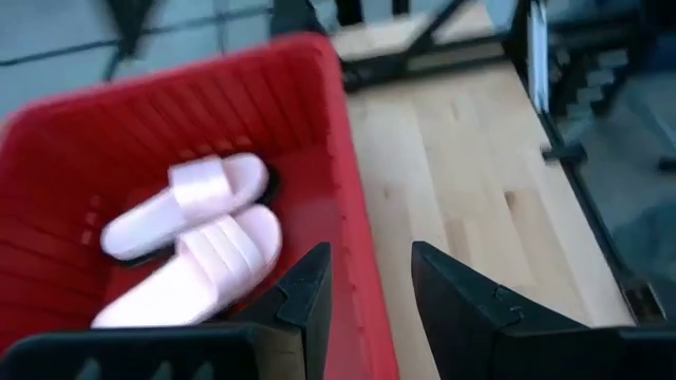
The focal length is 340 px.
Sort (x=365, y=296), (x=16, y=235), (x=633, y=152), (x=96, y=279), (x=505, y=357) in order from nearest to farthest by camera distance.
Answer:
1. (x=505, y=357)
2. (x=365, y=296)
3. (x=16, y=235)
4. (x=96, y=279)
5. (x=633, y=152)

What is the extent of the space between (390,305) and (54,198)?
18.77 inches

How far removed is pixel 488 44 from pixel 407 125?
0.22 meters

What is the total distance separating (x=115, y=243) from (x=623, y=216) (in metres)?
1.53

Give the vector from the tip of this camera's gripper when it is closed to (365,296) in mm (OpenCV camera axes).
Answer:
(9, 58, 148)

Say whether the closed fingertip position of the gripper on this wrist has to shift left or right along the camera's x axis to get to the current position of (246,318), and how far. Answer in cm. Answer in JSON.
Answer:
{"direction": "left", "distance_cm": 2.7}

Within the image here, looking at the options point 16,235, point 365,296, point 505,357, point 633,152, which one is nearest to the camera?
point 505,357

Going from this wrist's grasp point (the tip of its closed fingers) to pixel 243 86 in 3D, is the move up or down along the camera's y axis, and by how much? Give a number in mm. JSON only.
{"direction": "up", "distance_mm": 159}

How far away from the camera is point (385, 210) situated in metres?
0.51

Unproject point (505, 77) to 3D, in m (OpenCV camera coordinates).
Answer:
(0.285, -0.201, 0.589)

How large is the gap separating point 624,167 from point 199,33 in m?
2.40

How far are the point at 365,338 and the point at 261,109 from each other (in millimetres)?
355

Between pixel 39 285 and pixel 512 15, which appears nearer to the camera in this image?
pixel 39 285

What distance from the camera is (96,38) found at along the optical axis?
94.40 inches

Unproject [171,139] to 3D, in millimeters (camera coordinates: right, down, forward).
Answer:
(-256, -81, 514)

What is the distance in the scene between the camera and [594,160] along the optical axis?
4.376 ft

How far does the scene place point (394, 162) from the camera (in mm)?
546

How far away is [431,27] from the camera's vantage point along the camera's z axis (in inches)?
21.19

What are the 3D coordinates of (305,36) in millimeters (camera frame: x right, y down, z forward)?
(-43, -190, 413)

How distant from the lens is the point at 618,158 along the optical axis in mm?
1321

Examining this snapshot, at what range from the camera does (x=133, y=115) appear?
0.46 m

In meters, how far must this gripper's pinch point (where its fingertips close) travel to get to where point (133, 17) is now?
0.26

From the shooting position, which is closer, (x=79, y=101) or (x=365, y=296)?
(x=365, y=296)

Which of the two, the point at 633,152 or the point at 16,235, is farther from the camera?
the point at 633,152

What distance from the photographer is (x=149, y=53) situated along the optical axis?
7.202 feet

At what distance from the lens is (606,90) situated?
2.171 feet

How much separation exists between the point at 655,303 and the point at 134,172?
0.72 m
